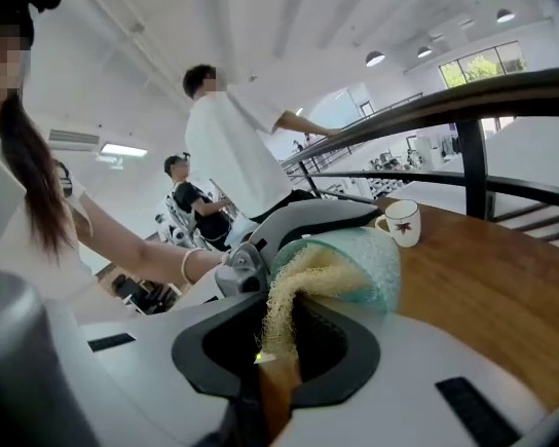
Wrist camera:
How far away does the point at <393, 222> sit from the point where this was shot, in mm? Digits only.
298
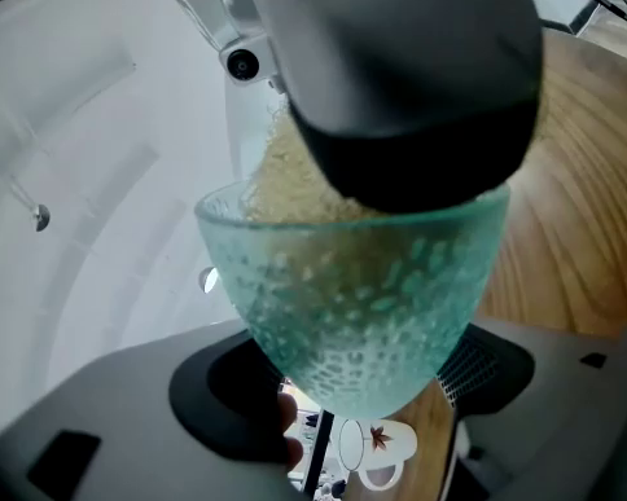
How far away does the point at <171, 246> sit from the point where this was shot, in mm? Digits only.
3614
